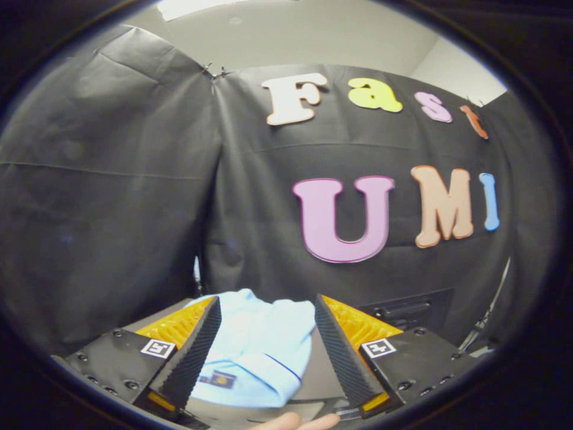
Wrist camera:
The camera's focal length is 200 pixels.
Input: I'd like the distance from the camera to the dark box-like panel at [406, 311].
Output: 14.5 inches
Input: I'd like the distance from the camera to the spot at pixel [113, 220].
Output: 14.0 inches
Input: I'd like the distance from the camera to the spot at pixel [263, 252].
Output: 26.1 inches
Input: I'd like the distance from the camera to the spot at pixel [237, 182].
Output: 26.5 inches
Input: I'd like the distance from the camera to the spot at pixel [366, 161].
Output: 25.6 inches
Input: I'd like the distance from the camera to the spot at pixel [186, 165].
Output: 22.8 inches
